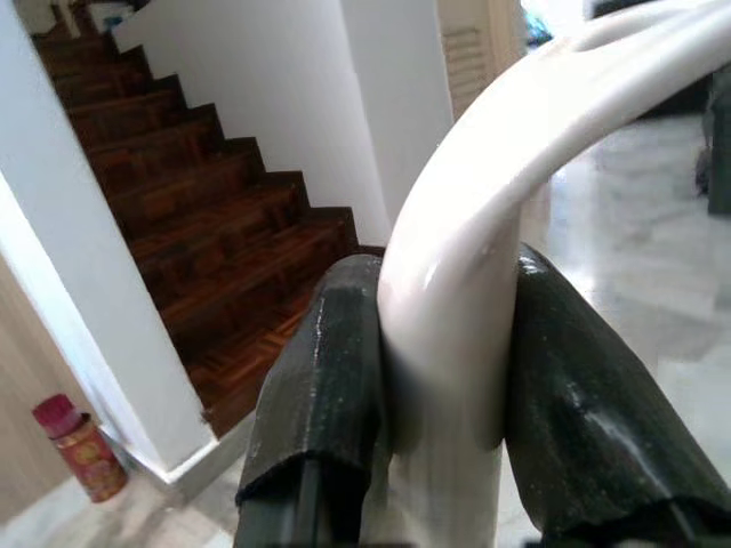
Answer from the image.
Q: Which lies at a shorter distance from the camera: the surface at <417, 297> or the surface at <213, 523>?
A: surface at <417, 297>
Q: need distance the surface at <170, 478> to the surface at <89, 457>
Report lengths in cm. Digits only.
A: 24.5
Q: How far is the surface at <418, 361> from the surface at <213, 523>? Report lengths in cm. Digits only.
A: 119.8
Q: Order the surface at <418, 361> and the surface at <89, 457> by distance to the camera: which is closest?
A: surface at <418, 361>
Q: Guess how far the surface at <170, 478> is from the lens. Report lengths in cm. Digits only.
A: 109.0
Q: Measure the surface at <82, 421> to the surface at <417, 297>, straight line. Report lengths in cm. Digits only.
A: 136.6
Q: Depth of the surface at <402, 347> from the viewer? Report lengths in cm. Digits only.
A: 6.6
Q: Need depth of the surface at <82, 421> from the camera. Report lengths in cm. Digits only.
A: 115.5
